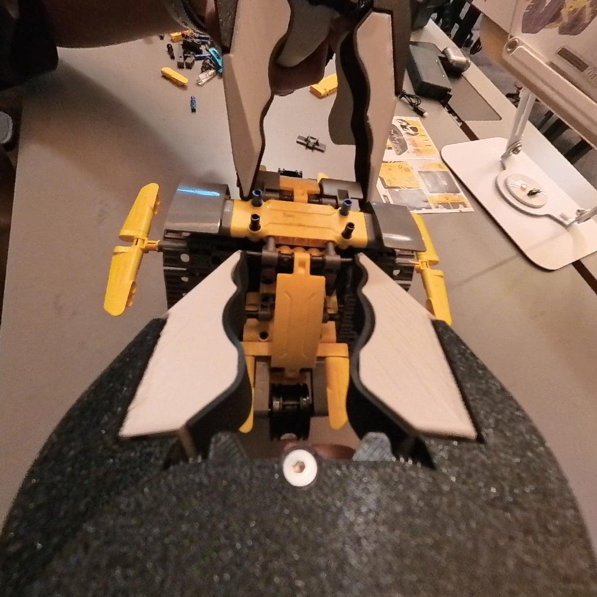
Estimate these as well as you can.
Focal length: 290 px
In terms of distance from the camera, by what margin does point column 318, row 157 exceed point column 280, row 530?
31.3 cm
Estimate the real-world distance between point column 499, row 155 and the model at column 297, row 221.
45.9 cm
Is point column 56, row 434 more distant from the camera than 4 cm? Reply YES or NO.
YES
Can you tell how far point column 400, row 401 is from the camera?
6.9 cm
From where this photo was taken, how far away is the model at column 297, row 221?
15.1 cm
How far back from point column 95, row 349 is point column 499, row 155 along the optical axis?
21.1 cm
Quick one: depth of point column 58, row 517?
5.2 cm
